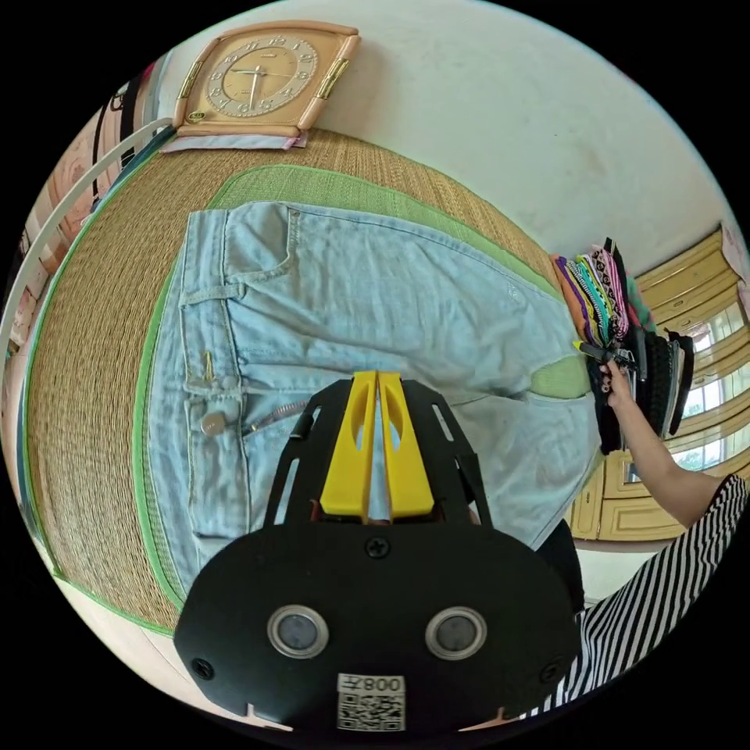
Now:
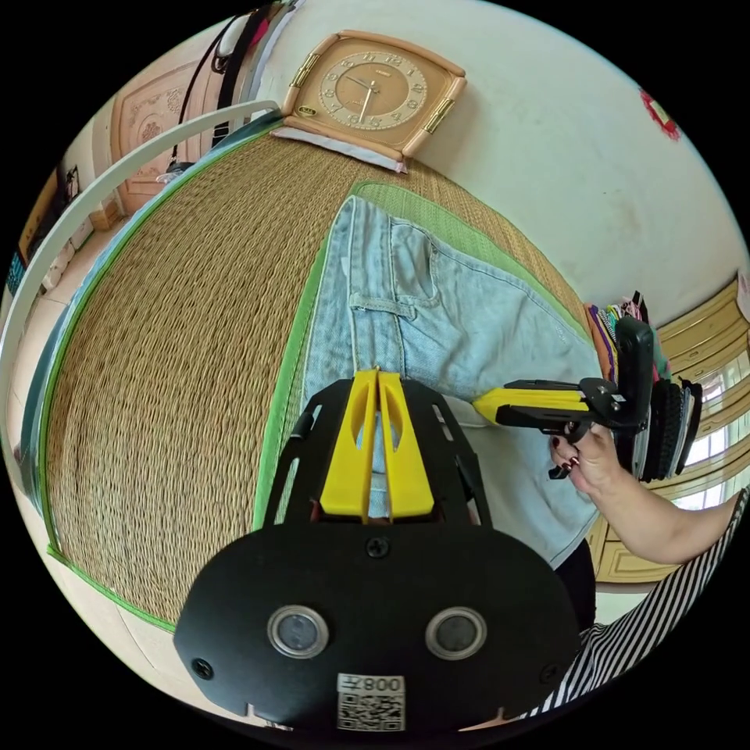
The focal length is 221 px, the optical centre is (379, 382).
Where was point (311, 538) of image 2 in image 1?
on the gripper
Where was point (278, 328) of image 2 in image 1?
[132, 367]
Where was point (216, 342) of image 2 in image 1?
[97, 392]
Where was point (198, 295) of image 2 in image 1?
[85, 352]
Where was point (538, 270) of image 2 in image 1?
[483, 223]
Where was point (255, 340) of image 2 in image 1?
[119, 383]
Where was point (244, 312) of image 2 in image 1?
[111, 359]
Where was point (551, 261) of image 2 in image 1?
[505, 213]
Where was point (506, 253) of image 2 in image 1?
[432, 208]
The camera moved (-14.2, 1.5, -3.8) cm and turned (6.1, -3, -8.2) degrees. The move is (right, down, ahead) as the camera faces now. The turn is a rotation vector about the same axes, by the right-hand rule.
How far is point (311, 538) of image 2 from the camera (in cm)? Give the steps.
In image 1: it moves with the camera, so can't triangulate
Depth ≈ 4.8 cm
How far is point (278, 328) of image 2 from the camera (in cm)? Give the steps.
In image 1: (132, 367)
Lens distortion: too large to triangulate
Depth ≈ 18.6 cm
